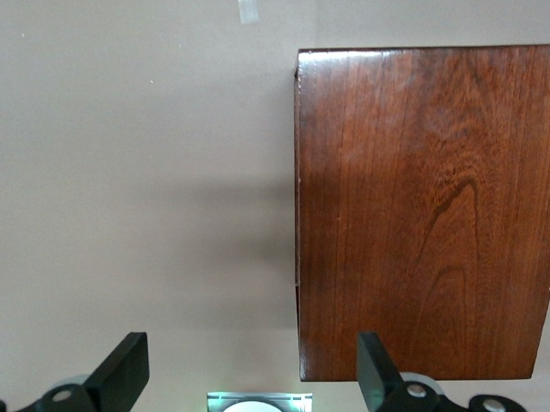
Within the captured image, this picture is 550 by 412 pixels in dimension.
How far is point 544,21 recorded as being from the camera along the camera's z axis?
473 millimetres

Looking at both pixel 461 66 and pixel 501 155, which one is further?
pixel 501 155

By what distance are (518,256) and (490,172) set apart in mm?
93

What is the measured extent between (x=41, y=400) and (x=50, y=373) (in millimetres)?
692

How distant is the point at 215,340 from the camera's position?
0.622m

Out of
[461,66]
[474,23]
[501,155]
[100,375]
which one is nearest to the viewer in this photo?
[100,375]

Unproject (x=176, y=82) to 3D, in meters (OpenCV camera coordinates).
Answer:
(-0.139, -0.175, 0.501)

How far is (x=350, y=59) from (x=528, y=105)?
0.162 meters

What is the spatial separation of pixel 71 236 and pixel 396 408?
0.596 m

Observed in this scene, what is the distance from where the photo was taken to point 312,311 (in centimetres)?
36.6

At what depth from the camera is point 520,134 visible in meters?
0.313

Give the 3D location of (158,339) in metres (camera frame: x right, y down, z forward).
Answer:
(-0.205, 0.234, 0.622)

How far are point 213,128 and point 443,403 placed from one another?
47.1 centimetres

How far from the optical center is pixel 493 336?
0.374 m

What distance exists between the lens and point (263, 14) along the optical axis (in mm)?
475

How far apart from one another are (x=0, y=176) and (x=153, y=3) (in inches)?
13.89

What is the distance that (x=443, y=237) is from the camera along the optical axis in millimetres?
342

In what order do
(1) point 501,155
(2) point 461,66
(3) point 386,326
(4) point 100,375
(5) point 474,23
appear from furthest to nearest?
(5) point 474,23 > (3) point 386,326 > (1) point 501,155 > (2) point 461,66 > (4) point 100,375

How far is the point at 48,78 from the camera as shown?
0.502 meters

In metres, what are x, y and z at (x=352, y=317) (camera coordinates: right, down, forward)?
(0.080, 0.116, 0.368)

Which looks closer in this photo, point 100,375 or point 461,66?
point 100,375

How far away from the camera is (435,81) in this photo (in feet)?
0.989

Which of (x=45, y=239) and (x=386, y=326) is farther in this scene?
(x=45, y=239)
